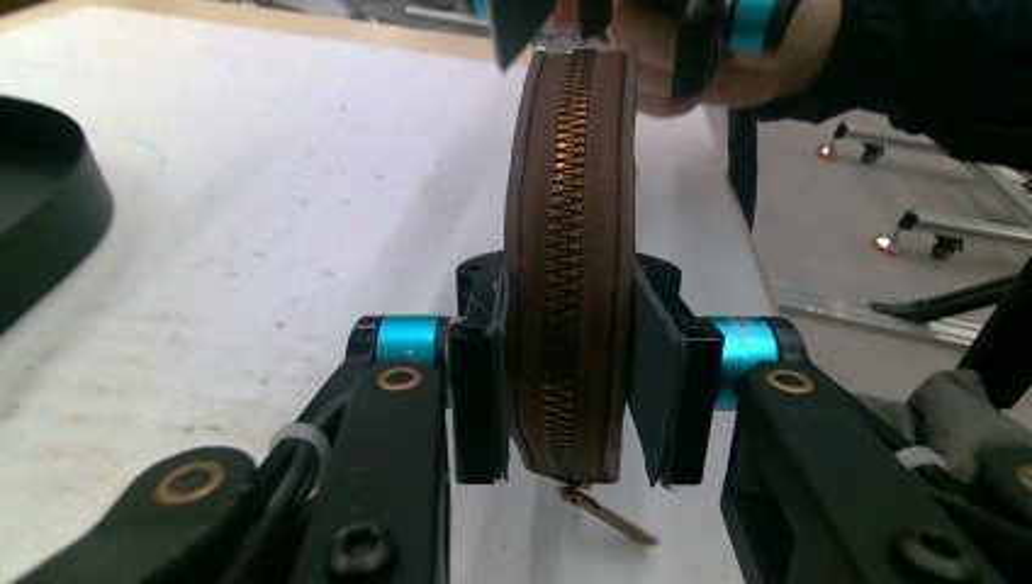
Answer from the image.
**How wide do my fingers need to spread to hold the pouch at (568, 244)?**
approx. 2.2 cm

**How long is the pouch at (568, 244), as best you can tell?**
approx. 9.0 cm

